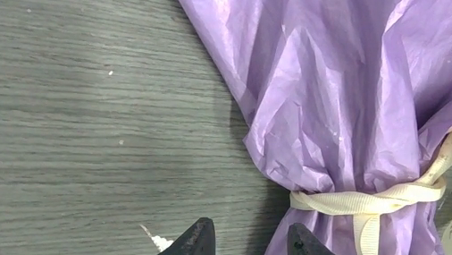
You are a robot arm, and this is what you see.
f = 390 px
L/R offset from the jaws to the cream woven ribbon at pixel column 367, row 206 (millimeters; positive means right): 49
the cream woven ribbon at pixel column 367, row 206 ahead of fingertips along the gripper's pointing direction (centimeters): 1.3
